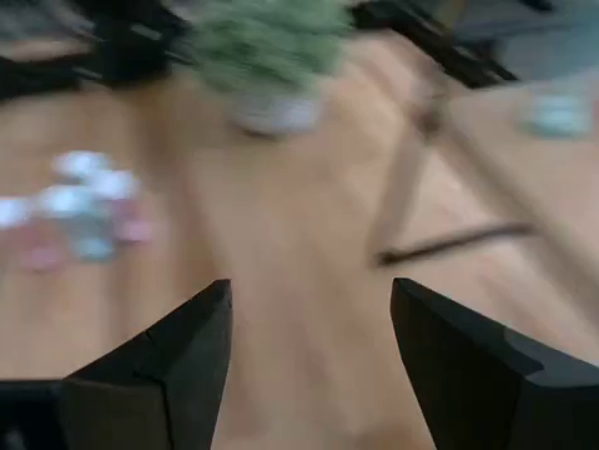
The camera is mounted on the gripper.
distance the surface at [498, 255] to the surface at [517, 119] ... 0.159 meters
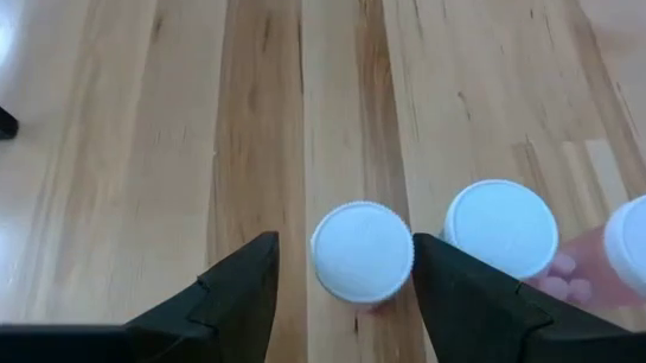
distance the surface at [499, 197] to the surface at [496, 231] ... 0.009 meters
